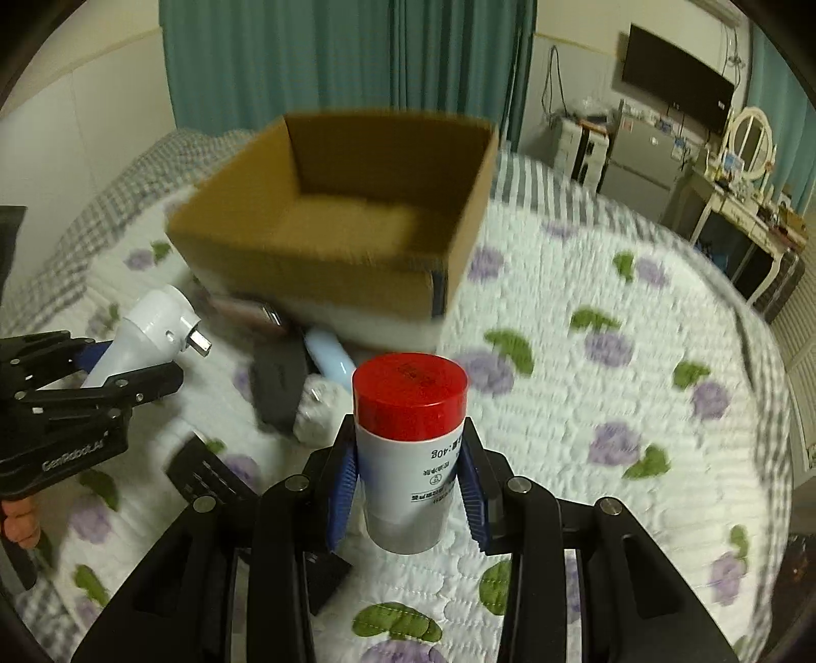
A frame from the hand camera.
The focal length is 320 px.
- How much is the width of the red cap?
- Around 3.2 cm, I'd say.
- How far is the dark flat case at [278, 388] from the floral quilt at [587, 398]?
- Roughly 22.3 cm.
